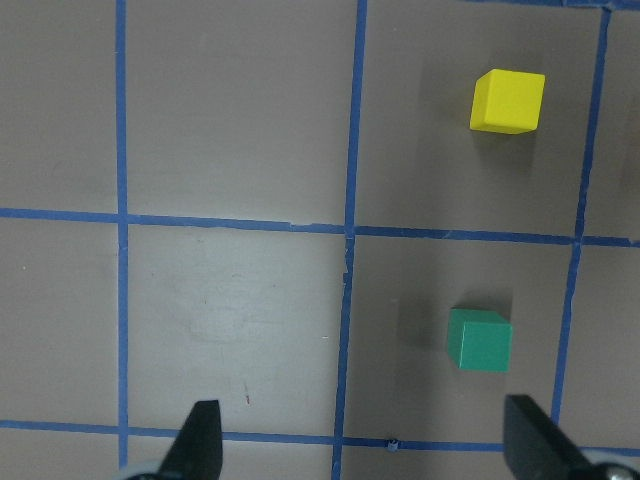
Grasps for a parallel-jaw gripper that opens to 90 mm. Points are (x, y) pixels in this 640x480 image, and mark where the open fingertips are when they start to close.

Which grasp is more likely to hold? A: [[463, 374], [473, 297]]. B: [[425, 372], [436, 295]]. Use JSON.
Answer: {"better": "A", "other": "misses"}

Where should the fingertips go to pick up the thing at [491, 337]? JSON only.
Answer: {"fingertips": [[448, 362], [504, 311]]}

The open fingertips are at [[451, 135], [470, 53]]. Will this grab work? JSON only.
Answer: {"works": false, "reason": "slips"}

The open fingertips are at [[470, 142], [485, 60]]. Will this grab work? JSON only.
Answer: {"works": true}

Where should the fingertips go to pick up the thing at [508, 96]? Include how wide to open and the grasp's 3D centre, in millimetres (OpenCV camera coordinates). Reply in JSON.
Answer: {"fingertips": [[491, 145], [514, 64]], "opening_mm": 80, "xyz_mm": [176, -133, 458]}

